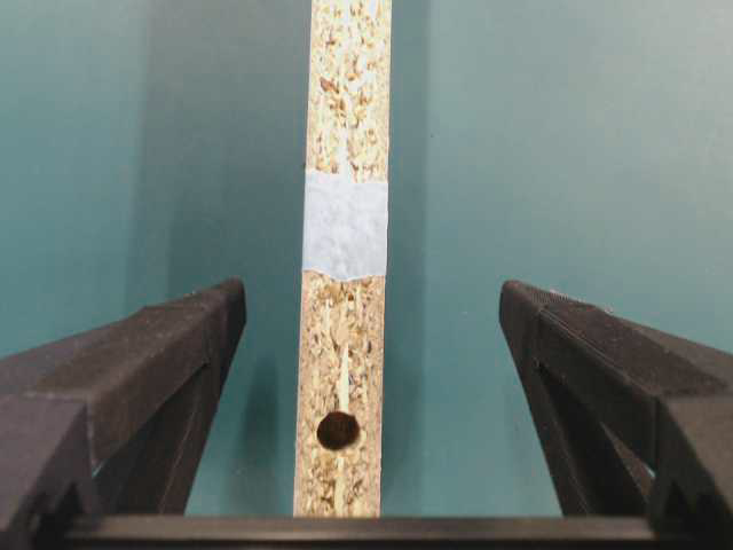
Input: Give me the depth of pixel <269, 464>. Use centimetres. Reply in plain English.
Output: 17.8 cm or so.
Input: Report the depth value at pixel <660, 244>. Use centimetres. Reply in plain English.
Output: Approximately 18.9 cm.
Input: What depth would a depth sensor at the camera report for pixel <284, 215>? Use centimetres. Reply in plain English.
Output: 18.2 cm or so.
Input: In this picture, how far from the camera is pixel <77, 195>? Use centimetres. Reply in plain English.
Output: Around 17.9 cm.
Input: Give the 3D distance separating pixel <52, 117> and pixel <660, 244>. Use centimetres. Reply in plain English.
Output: 15.8 cm
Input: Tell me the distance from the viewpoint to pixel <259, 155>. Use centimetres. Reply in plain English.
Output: It's about 18.3 cm away.
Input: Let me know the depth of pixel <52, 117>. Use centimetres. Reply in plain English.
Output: Somewhere near 18.0 cm.
